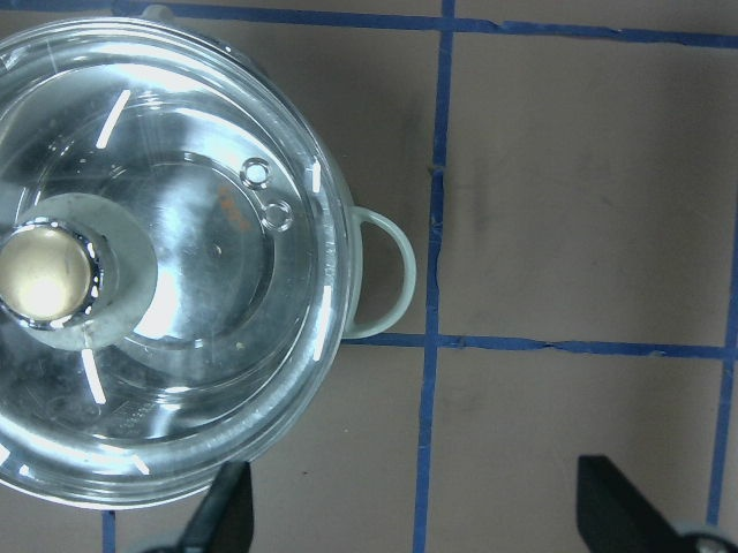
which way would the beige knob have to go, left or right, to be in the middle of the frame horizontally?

right

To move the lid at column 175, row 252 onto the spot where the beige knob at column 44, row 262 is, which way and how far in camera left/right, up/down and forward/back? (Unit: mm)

left by 0 mm, down by 9 mm and back by 137 mm

